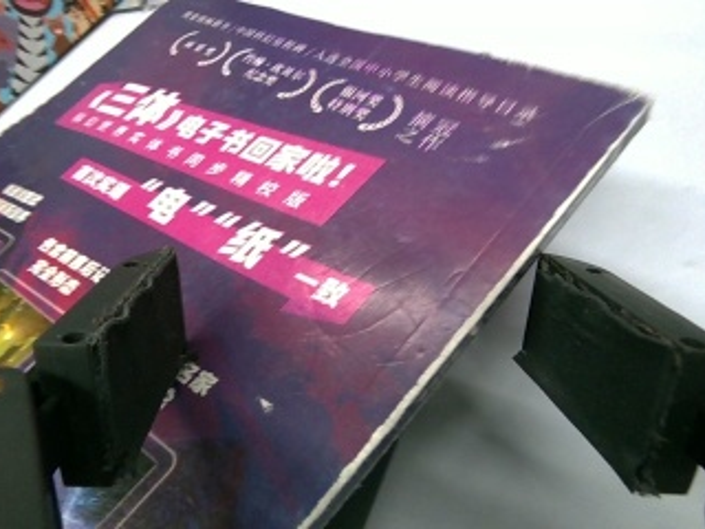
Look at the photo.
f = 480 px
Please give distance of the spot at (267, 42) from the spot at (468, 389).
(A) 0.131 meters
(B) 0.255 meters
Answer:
A
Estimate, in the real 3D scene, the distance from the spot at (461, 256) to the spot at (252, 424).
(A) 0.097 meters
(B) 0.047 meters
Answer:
B
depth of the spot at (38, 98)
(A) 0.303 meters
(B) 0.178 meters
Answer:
A
